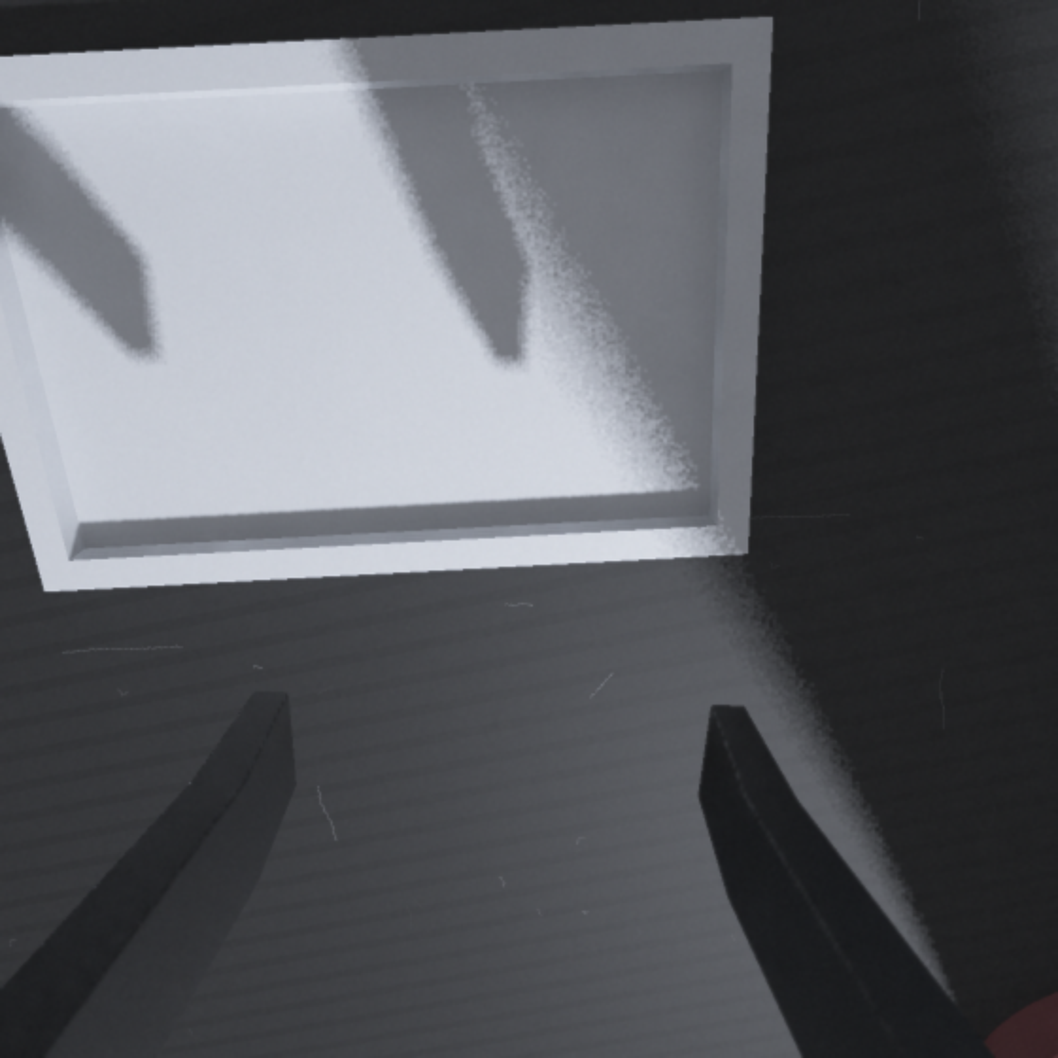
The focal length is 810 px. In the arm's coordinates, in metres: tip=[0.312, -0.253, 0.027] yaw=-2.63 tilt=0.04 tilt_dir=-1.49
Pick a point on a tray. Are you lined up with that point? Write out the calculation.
Tray: at (382, 301)
Where the gripper would land: (503, 571)
Error right in the picture ≈ -0.030 m
Error up in the picture ≈ 0.069 m
Picture right, in the arm's axes = (cos(yaw), sin(yaw)) = (cos(-2.63), sin(-2.63)) = (-0.872, -0.490)
Picture up, in the arm's axes = (-sin(yaw), cos(yaw)) = (0.490, -0.872)
Move = error right × picture right + error up × picture up = -0.030 × (-0.872, -0.490) + 0.069 × (0.490, -0.872) = (0.060, -0.045) m
New position = tip + move = (0.312, -0.253) + (0.060, -0.045) = (0.372, -0.298) m
Length of the move = √(0.060² + (-0.045)²) = 0.075 m
Lined up (within 0.02 m)? 0.075 ≥ 0.02, so no
